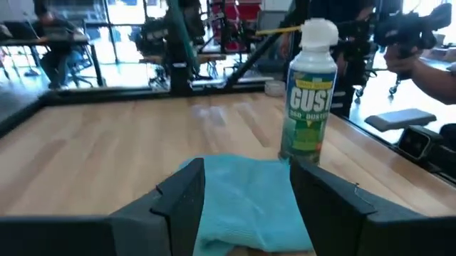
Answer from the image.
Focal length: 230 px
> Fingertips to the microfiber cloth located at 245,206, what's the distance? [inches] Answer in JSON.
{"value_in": 7.2}
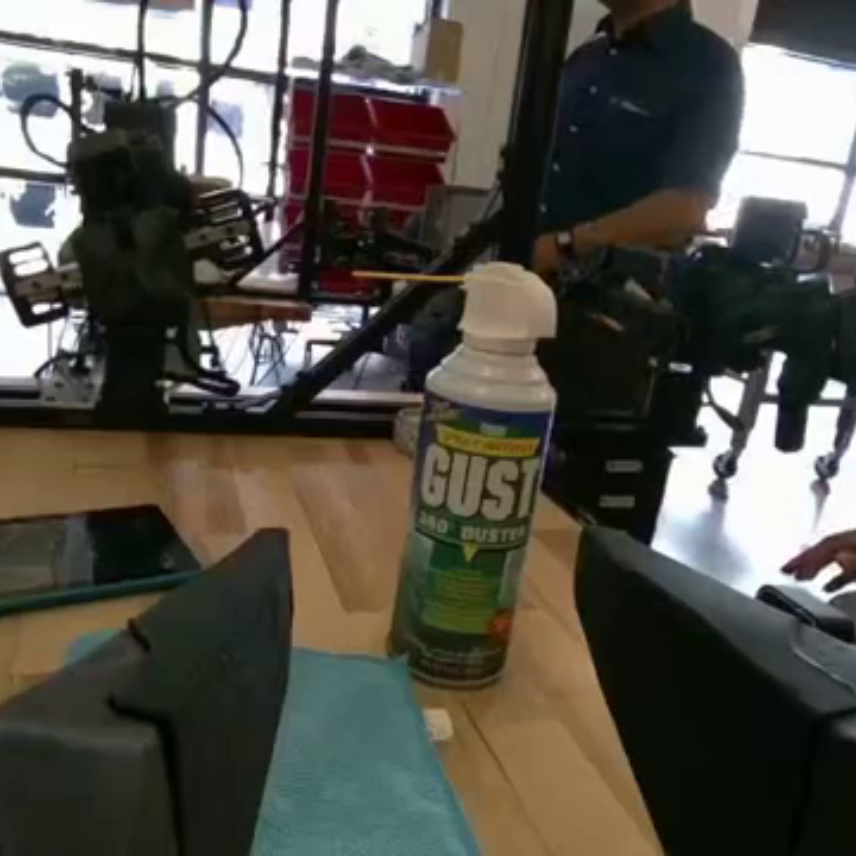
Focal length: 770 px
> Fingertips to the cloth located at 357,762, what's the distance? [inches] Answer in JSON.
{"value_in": 10.1}
